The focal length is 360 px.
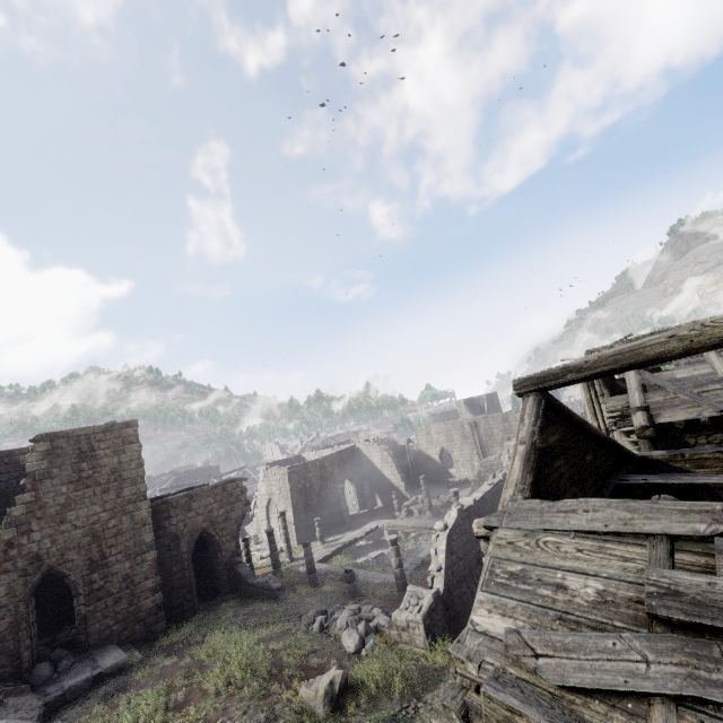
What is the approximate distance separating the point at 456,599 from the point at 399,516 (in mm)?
19016

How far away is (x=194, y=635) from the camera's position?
16.2 metres

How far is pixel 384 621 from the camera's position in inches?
575

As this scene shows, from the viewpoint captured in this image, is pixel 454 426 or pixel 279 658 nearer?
pixel 279 658

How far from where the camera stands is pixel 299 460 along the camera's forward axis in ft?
154

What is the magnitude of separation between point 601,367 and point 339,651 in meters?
13.8

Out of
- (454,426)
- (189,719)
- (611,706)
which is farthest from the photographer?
(454,426)

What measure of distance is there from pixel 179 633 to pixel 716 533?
2032cm

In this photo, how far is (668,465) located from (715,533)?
7.48 meters

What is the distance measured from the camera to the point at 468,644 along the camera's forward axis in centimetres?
416

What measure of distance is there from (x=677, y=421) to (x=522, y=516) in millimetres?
10833

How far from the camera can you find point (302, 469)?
3503 centimetres

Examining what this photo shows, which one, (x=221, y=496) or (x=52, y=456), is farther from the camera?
(x=221, y=496)

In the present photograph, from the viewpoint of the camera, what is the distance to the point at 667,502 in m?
4.04

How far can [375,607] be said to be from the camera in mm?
17562

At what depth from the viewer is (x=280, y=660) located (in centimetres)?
1256

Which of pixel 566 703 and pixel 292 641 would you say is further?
pixel 292 641

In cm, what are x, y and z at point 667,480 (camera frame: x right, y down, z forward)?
(642, 250, 759)

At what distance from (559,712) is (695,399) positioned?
1303cm

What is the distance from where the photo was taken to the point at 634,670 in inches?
121

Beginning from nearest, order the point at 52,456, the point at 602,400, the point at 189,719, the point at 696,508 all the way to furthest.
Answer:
the point at 696,508, the point at 189,719, the point at 52,456, the point at 602,400

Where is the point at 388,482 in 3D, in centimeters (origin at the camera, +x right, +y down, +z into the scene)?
(284, 1298, 3862)

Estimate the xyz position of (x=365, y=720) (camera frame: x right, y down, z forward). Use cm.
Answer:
(11, 964, 972)
